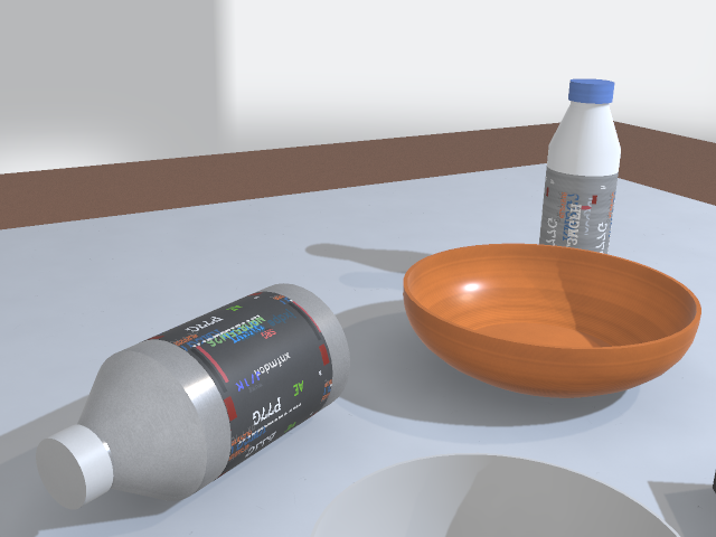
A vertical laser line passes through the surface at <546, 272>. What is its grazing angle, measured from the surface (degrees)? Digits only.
22

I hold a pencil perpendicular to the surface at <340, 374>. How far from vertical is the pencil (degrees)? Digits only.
86

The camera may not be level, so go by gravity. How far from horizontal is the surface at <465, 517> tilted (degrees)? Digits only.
80

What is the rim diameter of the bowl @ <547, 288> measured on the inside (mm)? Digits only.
163

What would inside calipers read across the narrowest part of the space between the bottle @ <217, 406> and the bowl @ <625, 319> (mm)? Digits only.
54

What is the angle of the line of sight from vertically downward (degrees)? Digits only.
70

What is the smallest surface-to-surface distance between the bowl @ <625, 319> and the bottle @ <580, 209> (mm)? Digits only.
36

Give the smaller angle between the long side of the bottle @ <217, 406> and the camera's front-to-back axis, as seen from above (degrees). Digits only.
34

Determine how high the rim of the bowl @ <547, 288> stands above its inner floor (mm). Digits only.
43

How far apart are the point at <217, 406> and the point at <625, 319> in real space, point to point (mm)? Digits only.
294

